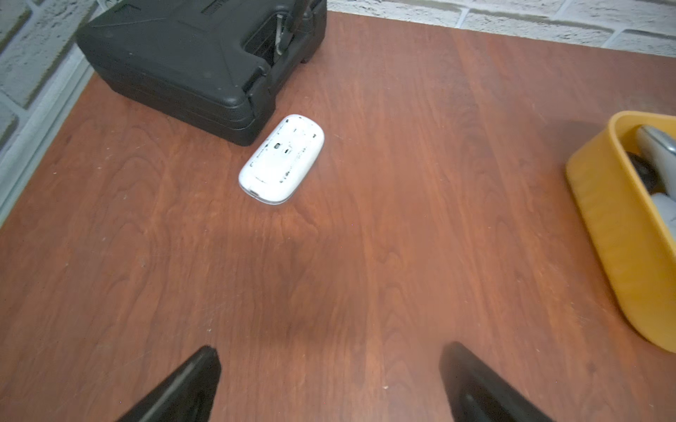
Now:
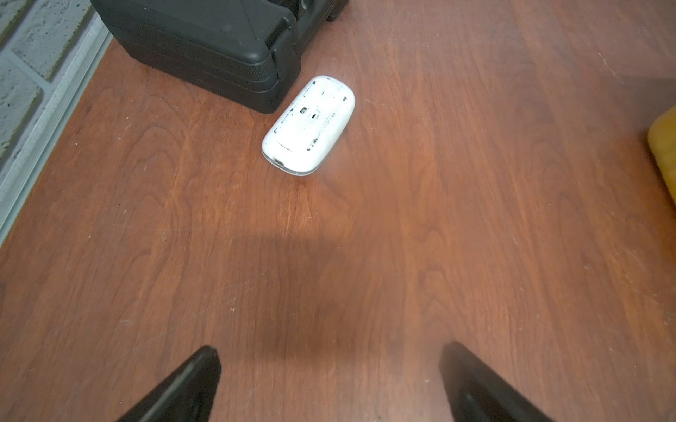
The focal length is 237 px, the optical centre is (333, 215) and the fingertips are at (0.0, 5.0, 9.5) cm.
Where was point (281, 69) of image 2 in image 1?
[257, 109]
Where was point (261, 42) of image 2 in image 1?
[238, 88]
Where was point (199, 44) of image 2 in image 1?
[181, 87]
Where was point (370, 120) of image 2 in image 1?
[338, 153]
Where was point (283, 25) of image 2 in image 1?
[259, 73]
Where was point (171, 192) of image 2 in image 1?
[150, 220]
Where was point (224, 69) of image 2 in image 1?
[204, 109]
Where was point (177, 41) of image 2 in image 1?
[160, 83]
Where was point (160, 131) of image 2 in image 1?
[140, 161]
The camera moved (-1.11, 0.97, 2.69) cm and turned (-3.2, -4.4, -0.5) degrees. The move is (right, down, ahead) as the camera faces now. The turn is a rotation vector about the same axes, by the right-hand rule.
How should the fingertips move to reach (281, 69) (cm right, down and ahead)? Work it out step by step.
In image 1: (257, 109)
Lens distortion: small
Without the rotation = (257, 109) rotated by (3.2, 4.4, 0.5) degrees = (276, 95)
Shift in y = 95 - 69 = 26 px
Pixels from centre = 95 - 215 = -120 px
Depth = (focal length * move down - pixels from centre * move ahead) / shift = (237 * 0.97 - (-120) * 2.69) / 26 = (229.89 - (-322.8)) / 26 = 552.69 / 26 = 21.3 cm
Right of the camera: about -4.7 cm
Down from the camera: about -12.4 cm
From the fingertips = (right, down, depth) - fingertips = (-4.7, -12.4, 21.3) - (0.0, 5.0, 9.5) = (-4.7, -17.4, 11.8) cm
Between the fingers? no
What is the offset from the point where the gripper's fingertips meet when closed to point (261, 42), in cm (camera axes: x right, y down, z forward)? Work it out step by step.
In image 1: (238, 88)
Lens distortion: small
Without the rotation = (238, 88) rotated by (3.2, 4.4, 0.5) degrees = (257, 73)
Shift in y = 73 - 42 = 31 px
Pixels from centre = 73 - 215 = -142 px
Depth = (focal length * move down - pixels from centre * move ahead) / shift = (237 * 0.97 - (-142) * 2.69) / 31 = (229.89 - (-381.98)) / 31 = 611.87 / 31 = 19.7 cm
Right of the camera: about -6.0 cm
Down from the camera: about -13.5 cm
From the fingertips = (right, down, depth) - fingertips = (-6.0, -13.5, 19.7) - (0.0, 5.0, 9.5) = (-6.0, -18.5, 10.2) cm
Between the fingers? no
